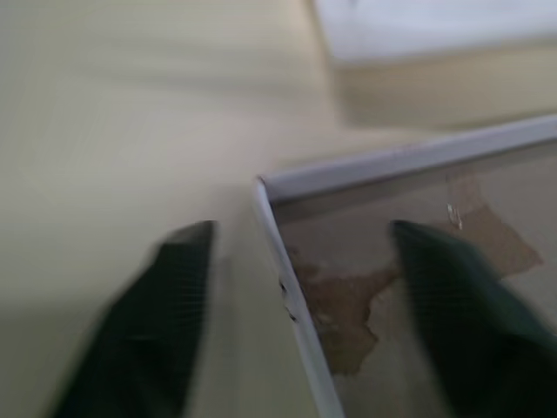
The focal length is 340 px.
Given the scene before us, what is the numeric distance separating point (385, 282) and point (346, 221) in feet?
0.077

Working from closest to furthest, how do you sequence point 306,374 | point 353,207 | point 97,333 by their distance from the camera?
point 97,333 < point 306,374 < point 353,207

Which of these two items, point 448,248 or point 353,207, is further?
point 353,207

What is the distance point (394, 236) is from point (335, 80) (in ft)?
0.287

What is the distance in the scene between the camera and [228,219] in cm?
10.6

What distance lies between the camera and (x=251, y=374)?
8.5 cm

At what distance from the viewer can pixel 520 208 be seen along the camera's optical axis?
136 mm

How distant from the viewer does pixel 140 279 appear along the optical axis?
72 mm

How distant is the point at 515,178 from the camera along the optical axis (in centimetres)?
14.2

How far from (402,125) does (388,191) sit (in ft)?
0.113

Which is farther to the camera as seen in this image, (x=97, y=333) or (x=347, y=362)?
(x=347, y=362)

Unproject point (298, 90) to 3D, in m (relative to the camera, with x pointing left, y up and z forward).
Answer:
(-0.010, 0.050, 0.144)

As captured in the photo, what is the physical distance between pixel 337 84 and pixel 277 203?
0.068 m

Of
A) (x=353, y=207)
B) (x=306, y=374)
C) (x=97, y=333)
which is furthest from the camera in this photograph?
(x=353, y=207)

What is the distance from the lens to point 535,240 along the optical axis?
0.430 feet

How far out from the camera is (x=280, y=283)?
9.6 centimetres

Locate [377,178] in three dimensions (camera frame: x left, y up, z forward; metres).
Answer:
(-0.038, 0.011, 0.127)

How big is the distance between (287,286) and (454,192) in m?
0.082

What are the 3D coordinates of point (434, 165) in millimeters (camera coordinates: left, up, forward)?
(-64, 17, 136)

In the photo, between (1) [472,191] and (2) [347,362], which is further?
(1) [472,191]

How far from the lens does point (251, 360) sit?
3.40 inches

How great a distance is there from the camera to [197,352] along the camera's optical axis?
0.073 metres

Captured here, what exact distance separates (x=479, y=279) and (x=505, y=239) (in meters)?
0.078
